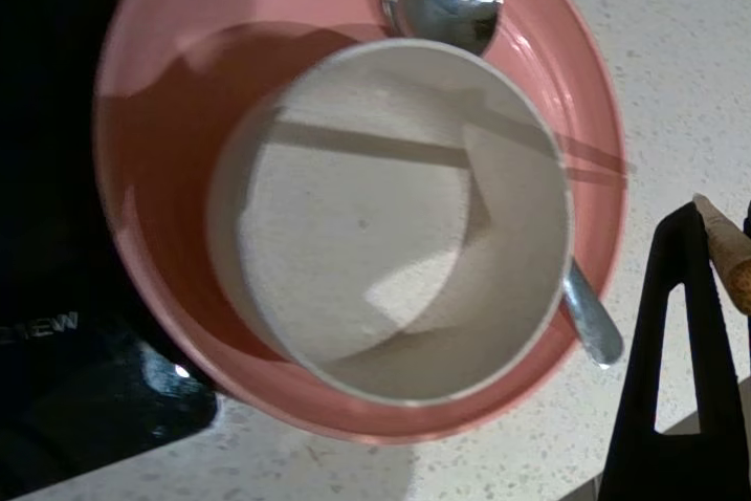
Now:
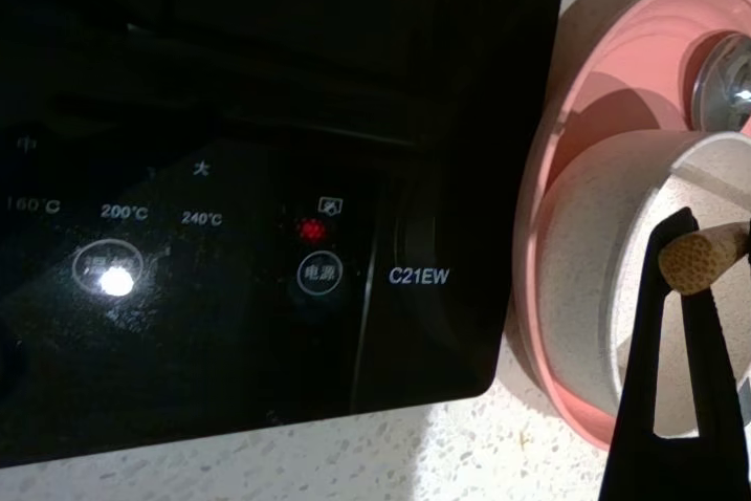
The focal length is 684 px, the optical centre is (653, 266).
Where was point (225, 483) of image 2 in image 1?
out of view
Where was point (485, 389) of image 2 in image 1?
[210, 420]
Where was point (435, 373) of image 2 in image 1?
[120, 426]
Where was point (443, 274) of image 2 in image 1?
[68, 318]
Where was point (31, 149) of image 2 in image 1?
out of view
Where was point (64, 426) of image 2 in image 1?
out of view
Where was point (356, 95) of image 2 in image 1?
out of view
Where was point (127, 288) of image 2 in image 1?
out of view
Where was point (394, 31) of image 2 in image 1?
out of view
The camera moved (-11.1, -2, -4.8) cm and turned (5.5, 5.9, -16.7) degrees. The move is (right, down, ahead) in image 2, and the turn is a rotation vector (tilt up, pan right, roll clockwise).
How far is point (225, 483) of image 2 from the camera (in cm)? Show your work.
Same point in image 1: out of view, so can't triangulate
Depth by eye: about 18.5 cm
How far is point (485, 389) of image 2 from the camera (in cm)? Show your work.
Same point in image 1: (210, 420)
Lens distortion: small
Corrected for the turn = (210, 420) rotated by (-5.5, -5.9, 16.7) degrees = (54, 345)
Disparity in x = 54 - 485 = -431 px
Pixels from centre = 54 - 653 = -599 px
Depth = (focal length * move right - pixels from centre * move ahead) / disparity = (684 * (-11.1) - (-599) * (-4.8)) / (-431) = (-7592.4 - 2875.2) / (-431) = -10467.6 / (-431) = 24.3 cm
